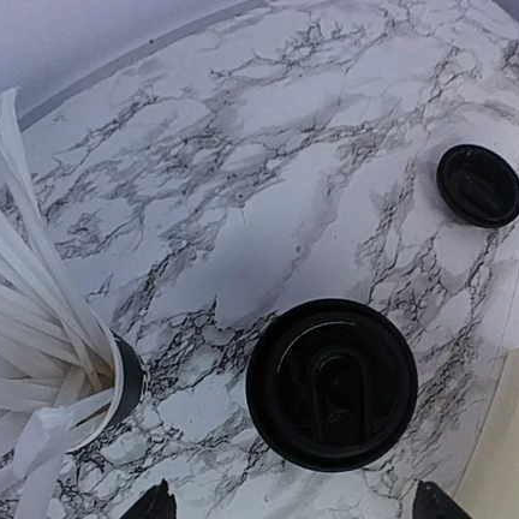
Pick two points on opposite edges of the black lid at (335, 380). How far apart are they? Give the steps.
Real span ≈ 8.7 cm
Endpoints: (270, 446), (392, 324)
Apparent span = sqrt((392 - 270)^2 + (446 - 324)^2) = 173 px
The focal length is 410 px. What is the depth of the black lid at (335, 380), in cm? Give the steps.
Distance = focal length * real span / apparent span = 410 * 8.7 / 173 = 20.6 cm
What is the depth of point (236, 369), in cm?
30.5
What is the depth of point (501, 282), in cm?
34.1
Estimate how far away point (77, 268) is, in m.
0.313
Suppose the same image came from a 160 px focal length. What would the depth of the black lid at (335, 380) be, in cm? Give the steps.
Distance = focal length * real span / apparent span = 160 * 8.7 / 173 = 8.0 cm
